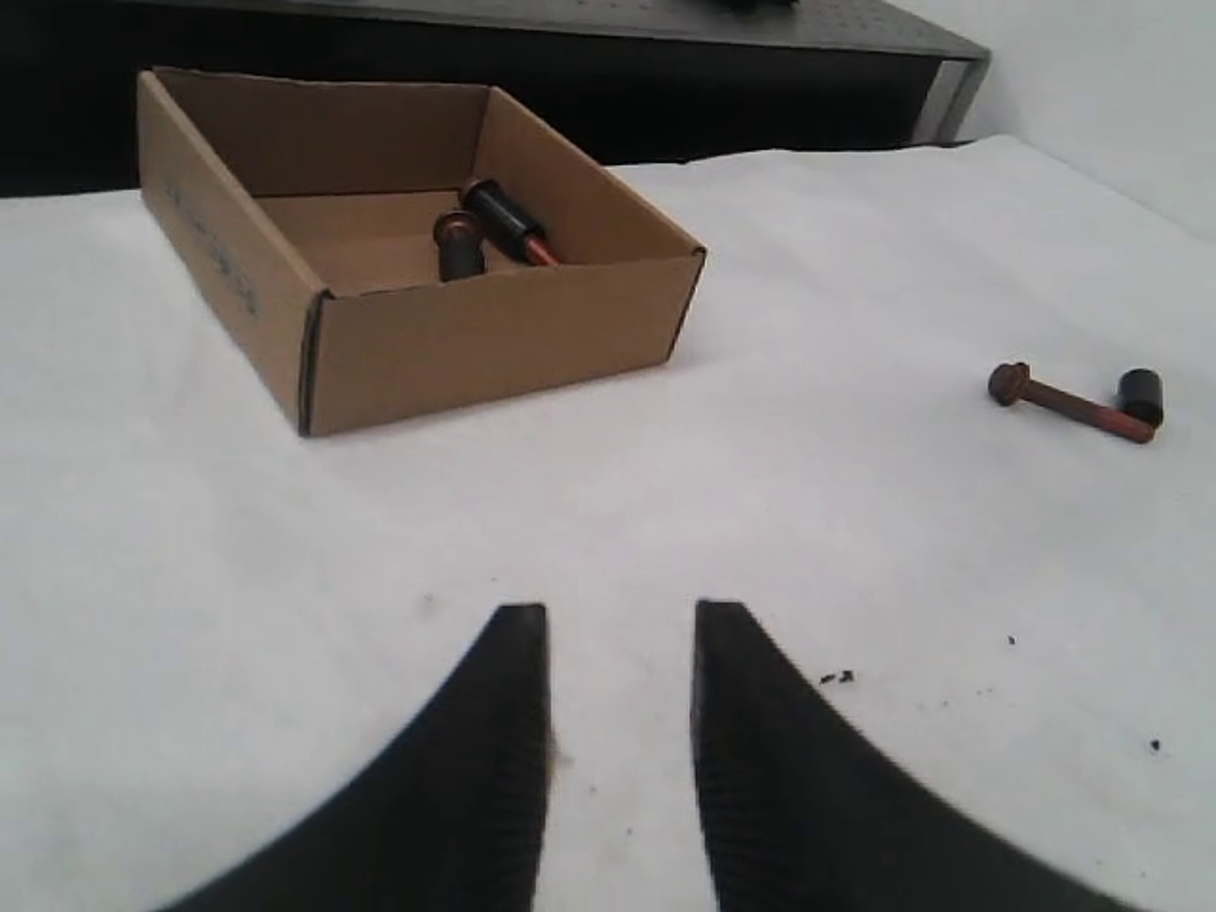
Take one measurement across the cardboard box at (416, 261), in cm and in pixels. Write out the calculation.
Real size ≈ 18.2 cm
Edge pixels: (178, 249), (698, 276)
Apparent size = √((698 - 178)² + (276 - 249)²) = 521 px
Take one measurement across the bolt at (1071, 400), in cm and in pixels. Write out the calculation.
Real size ≈ 6.5 cm
Edge pixels: (991, 378), (1134, 418)
Apparent size = √((1134 - 991)² + (418 - 378)²) = 148 px
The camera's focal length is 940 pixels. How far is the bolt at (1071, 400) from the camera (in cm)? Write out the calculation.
Depth = focal length · real size / apparent size = 940 · 6.5 / 148 = 41.3 cm
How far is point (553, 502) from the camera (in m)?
0.285
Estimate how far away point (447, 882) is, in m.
0.063
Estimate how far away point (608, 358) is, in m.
0.341
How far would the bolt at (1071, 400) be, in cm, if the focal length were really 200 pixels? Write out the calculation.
Depth = focal length · real size / apparent size = 200 · 6.5 / 148 = 8.8 cm
